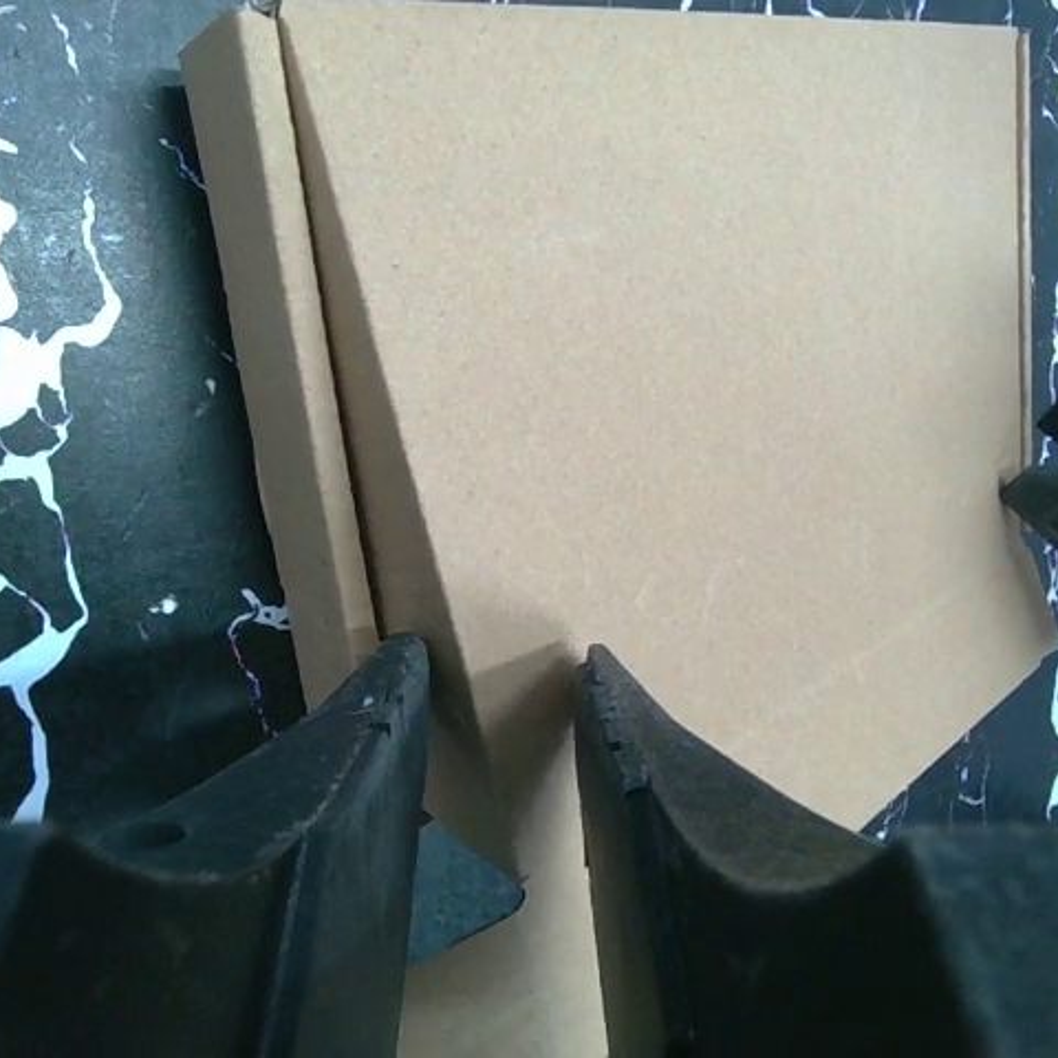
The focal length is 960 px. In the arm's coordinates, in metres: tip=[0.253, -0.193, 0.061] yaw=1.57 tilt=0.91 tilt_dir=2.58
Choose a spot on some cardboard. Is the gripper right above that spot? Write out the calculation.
Cardboard: pixel (635, 296)
Going straight down, the gripper lands at: (496, 651)
Offset right in the image: about 0.032 m
Offset up in the image: about 0.056 m
Image right, in the arm's axes = (cos(yaw), sin(yaw)) = (cos(1.57), sin(1.57)) = (0.001, 1.000)
Image up, in the arm's axes = (-sin(yaw), cos(yaw)) = (-1.000, 0.001)
Move = offset right * image right + offset up * image up = 0.032 * (0.001, 1.000) + 0.056 * (-1.000, 0.001) = (-0.056, 0.032) m
New position = tip + move = (0.253, -0.193) + (-0.056, 0.032) = (0.197, -0.161) m
Length of the move = sqrt((-0.056)^2 + 0.032^2) = 0.064 m
Lined up (within 0.02 m)? 0.064 >= 0.02, so no
